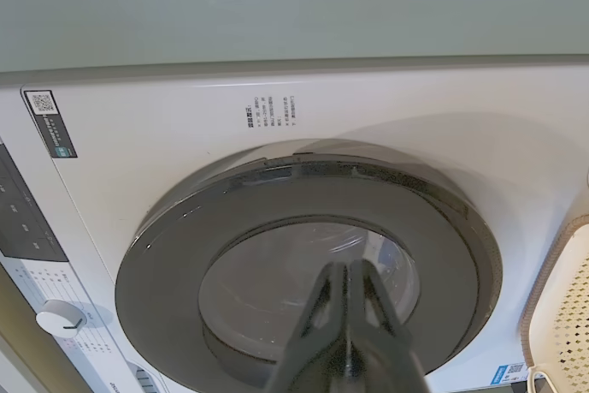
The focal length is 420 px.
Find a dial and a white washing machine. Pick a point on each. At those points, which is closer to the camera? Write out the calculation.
Dial: at (59, 317), depth ≈ 48.2 cm
White washing machine: at (166, 188), depth ≈ 39.9 cm
Comparison: 39.9 < 48.2
Closer to the camera: white washing machine
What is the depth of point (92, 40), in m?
0.308
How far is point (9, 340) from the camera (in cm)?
50.0
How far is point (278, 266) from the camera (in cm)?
51.4
